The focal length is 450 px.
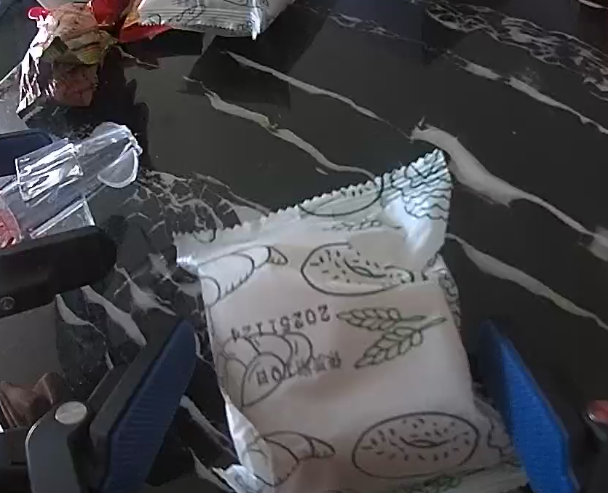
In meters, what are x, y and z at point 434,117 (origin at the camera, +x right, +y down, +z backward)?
(0.056, -0.055, -0.180)

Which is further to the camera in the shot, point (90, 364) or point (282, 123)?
point (282, 123)

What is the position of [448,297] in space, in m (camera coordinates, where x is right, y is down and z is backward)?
(0.036, 0.013, -0.109)

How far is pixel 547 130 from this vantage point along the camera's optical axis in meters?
0.164

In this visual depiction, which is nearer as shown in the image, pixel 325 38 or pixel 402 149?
pixel 402 149

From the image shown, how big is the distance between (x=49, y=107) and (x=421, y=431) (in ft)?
0.938

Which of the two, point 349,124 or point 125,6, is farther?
point 125,6

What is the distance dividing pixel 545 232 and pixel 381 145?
0.075 meters

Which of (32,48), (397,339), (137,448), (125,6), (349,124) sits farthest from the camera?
(125,6)

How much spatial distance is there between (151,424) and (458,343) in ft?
0.240

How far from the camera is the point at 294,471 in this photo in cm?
9.4

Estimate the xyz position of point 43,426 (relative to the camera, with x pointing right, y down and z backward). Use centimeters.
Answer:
(-5.0, 3.6, -7.1)

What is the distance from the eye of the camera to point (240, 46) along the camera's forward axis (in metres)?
0.234

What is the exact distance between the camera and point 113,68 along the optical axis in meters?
0.255

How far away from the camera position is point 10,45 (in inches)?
31.43

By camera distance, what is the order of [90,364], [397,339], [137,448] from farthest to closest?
[90,364] > [397,339] > [137,448]

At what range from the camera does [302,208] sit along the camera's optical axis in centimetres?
13.6

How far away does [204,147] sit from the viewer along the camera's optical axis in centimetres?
20.1

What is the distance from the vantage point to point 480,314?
0.138 meters

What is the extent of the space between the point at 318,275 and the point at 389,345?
0.082 feet

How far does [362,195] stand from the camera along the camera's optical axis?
0.447 ft

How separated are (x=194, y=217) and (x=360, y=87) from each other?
9.6cm
